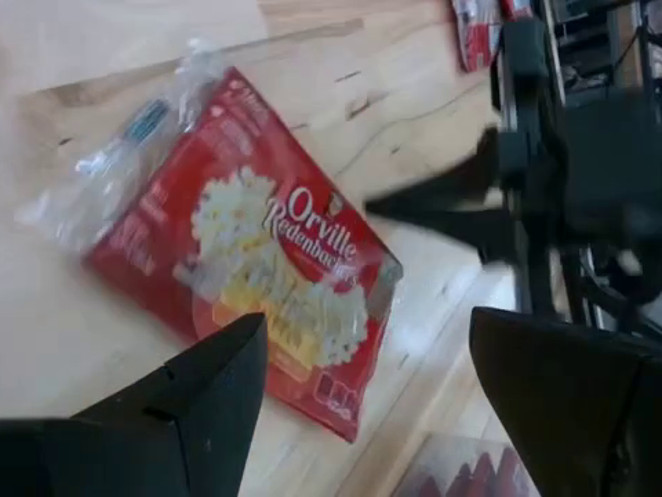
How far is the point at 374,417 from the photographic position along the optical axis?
28.8cm

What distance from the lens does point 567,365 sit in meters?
0.068

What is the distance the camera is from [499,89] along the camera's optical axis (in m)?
0.242

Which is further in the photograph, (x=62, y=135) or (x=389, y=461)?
(x=389, y=461)

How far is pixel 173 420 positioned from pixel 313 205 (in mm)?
182

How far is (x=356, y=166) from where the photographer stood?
290mm

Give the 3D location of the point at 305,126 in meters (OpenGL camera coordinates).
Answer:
(-0.015, 0.069, -0.253)

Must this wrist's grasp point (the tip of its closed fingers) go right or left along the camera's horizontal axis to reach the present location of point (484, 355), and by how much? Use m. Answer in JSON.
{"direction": "right", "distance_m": 0.024}

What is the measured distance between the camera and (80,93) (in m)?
0.158

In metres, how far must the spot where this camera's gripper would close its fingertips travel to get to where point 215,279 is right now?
0.103

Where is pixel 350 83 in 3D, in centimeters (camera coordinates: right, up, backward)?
(1.3, 10.7, -29.1)

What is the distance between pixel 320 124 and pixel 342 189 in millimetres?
41

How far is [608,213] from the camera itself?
0.174 metres

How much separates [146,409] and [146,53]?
0.162 meters

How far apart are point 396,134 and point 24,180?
249 millimetres

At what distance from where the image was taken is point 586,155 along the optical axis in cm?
17.8

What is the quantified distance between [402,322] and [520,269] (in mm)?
111

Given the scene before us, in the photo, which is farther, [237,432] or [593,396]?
[237,432]

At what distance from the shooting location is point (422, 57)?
1.229 ft

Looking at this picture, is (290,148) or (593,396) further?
(290,148)

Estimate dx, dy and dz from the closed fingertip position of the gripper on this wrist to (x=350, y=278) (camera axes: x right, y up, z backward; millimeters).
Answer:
(2, 3, -149)

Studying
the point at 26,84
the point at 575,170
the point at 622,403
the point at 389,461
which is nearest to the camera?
the point at 622,403

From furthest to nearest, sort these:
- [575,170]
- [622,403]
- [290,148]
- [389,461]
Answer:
[389,461] → [290,148] → [575,170] → [622,403]

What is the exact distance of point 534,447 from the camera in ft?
0.257

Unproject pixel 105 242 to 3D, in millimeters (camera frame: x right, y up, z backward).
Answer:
(-82, 2, -160)

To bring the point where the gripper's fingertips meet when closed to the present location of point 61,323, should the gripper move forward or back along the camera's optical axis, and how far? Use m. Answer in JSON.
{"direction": "forward", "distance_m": 0.038}

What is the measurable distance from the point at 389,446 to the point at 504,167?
0.196 metres
